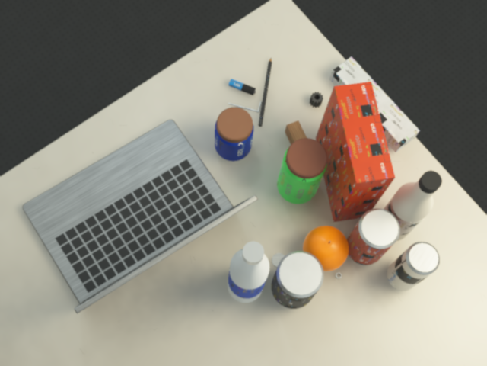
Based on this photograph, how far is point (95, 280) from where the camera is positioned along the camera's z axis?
119.2 centimetres

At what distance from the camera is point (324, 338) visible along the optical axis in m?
1.19

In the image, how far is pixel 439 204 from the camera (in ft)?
4.20

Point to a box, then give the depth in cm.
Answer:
(388, 111), 129.4 cm

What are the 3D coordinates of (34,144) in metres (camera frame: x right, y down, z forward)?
(-0.661, -0.122, 2.273)

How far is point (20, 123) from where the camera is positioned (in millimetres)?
2295

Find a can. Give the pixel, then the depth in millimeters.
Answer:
(297, 279), 1110 millimeters

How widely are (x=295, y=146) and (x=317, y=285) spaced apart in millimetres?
223

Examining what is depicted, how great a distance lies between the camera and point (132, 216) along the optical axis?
1.23m

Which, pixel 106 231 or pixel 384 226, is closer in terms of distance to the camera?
pixel 384 226

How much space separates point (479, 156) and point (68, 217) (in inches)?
60.63

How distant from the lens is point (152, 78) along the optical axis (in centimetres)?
133.5

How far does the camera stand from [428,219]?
1.27 metres

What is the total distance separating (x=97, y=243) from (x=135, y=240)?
6.4 cm

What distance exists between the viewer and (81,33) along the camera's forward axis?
2414 millimetres

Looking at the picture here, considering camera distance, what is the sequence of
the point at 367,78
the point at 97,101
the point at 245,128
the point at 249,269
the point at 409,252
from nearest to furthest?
the point at 249,269 → the point at 409,252 → the point at 245,128 → the point at 367,78 → the point at 97,101

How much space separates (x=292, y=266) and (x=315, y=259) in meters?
0.04

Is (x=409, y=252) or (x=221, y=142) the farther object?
(x=221, y=142)

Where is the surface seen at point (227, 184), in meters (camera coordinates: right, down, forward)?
(-0.028, 0.002, 1.273)
